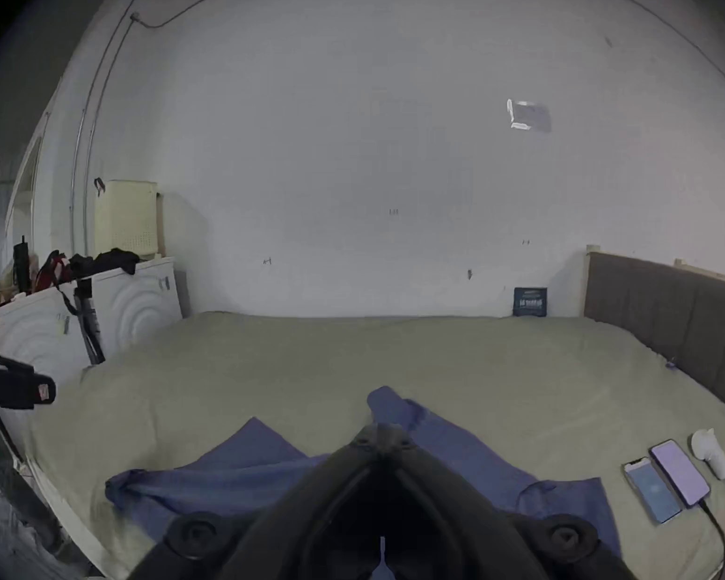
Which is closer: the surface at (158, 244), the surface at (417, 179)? surface at (417, 179)
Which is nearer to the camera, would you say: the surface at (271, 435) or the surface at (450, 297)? surface at (271, 435)
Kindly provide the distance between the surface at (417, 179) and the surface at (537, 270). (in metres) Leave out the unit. 0.693
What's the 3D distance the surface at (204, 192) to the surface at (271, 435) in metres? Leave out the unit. 1.424
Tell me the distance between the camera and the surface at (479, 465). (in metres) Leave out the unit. 0.319
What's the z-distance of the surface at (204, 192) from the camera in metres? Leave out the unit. 1.314
